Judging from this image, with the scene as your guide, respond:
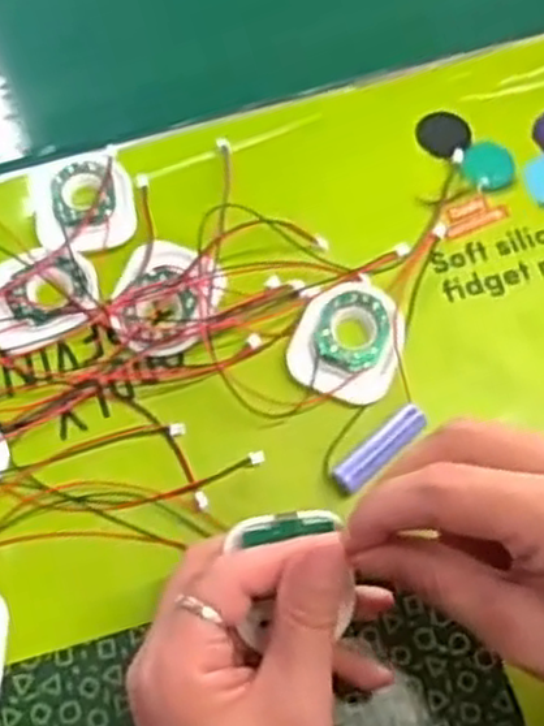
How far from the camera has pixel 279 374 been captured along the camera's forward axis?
432mm

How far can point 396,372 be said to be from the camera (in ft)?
1.415

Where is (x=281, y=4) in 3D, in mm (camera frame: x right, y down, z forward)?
(10, -417, 1070)

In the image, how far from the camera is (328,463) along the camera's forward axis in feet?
1.366

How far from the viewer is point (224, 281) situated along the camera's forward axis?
44.2 cm

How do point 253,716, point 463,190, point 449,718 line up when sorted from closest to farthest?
1. point 253,716
2. point 449,718
3. point 463,190

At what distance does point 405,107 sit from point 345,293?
0.121 metres

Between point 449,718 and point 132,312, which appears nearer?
point 449,718

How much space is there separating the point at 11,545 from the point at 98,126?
0.791 metres

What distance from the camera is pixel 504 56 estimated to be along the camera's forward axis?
0.513 metres

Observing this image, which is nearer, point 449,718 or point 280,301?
point 449,718

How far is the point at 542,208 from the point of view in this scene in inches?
18.86

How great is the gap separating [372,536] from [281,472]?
9.9 centimetres

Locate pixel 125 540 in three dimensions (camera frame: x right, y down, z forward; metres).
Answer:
(-0.065, 0.079, 0.405)

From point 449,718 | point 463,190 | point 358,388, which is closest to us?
point 449,718

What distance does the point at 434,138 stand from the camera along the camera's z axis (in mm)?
490

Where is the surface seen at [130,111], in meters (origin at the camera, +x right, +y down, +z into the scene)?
(-0.171, -0.304, 1.100)

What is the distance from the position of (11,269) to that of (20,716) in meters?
0.206

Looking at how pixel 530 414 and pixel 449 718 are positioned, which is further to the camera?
pixel 530 414

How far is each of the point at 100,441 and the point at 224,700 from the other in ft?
0.500

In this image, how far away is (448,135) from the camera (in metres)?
0.489

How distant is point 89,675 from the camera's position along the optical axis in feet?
1.263

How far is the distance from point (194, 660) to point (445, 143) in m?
0.301
